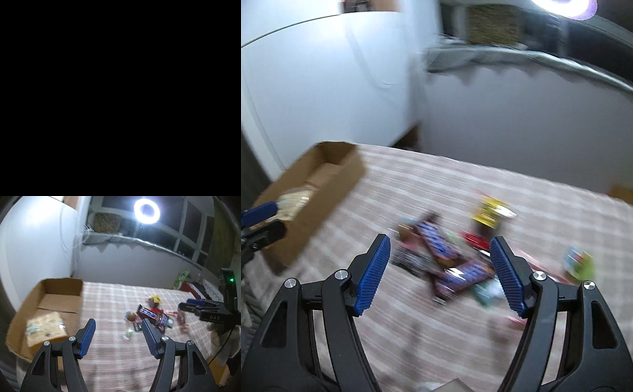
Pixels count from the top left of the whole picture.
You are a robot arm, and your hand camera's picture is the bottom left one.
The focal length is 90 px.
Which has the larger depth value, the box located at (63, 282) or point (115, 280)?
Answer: Point (115, 280).
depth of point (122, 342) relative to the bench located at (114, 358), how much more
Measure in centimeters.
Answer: 3.6 centimetres.
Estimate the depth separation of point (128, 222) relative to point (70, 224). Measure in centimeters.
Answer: 66.0 centimetres.
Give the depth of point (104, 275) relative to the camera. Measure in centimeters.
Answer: 80.5 centimetres.
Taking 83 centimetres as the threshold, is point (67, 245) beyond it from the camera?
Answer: No.
